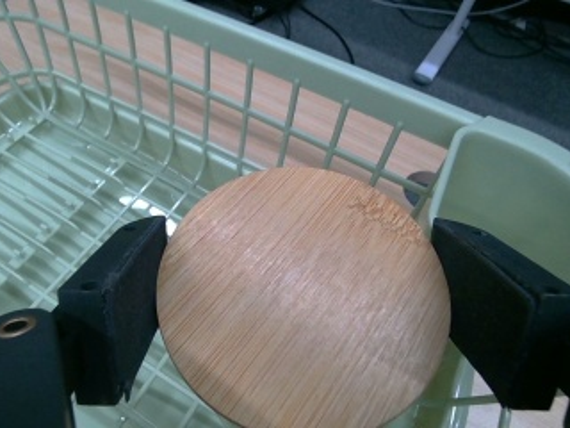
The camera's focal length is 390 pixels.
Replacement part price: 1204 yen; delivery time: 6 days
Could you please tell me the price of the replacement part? 1204 yen
How much distance separates the camera from the spot at pixel (x=227, y=350)? Roughly is fine. Answer in a sentence. The z-distance from the camera to the spot at pixel (x=227, y=350) is 78 mm.
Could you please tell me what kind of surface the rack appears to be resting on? A light wood-look surface.
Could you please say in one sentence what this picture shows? The picture shows a black gripper holding a round wooden object over a pale green dish rack.
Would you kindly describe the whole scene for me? A black gripper is holding a round, flat piece with a light brown wood grain above a pale green rack with slatted sides. The rack sits on a light wood-look surface, with a pale green container at its right side. Beyond it, there is a dark grey floor with some black cables and a pale metal leg or stand.
Is the round wooden disc located at (x=301, y=298) out past 40 mm from the camera? Reply YES or NO. YES
